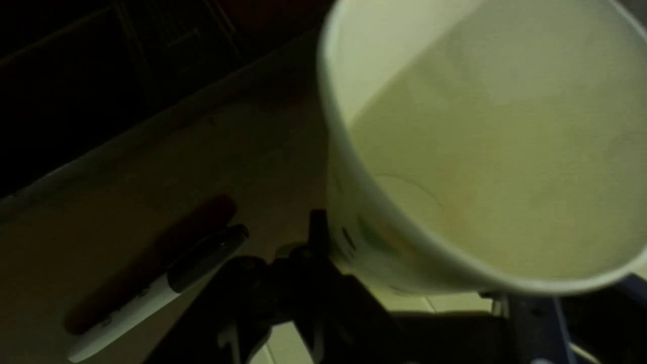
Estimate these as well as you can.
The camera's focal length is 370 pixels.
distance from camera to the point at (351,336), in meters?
0.079 m
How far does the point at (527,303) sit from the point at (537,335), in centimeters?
1.1 cm
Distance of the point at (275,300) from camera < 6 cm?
No
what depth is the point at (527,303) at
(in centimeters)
8.9 cm
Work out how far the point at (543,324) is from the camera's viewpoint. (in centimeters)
8.3 cm
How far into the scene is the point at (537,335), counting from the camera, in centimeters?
8.0 cm
